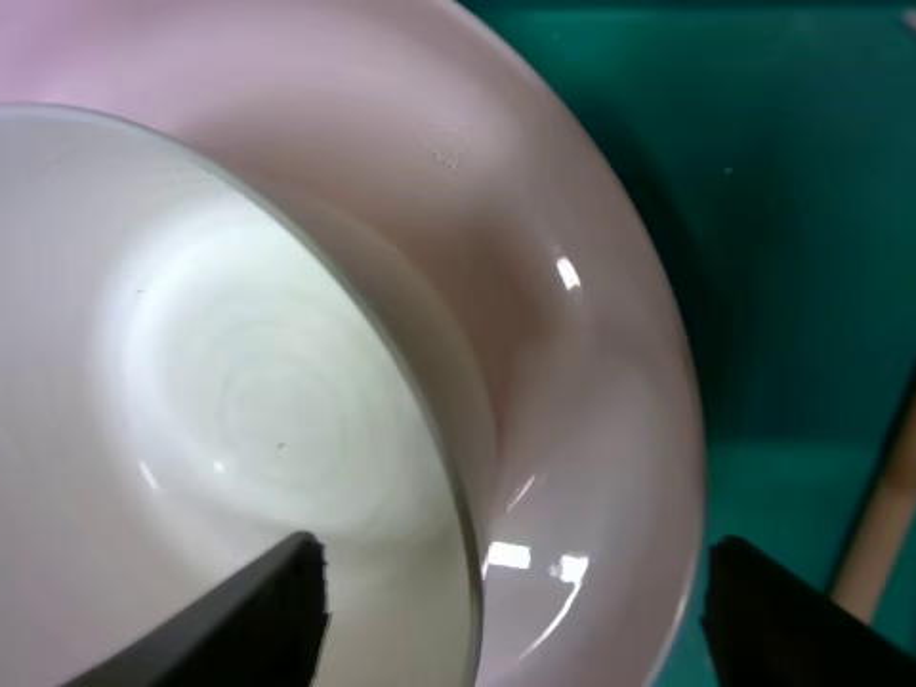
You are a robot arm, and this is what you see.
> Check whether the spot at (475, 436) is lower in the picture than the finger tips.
no
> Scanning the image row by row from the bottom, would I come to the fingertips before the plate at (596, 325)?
yes
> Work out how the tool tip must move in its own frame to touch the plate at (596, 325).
1.5 cm right, then 2.8 cm up, then 3.0 cm forward
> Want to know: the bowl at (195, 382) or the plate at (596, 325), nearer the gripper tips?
the plate
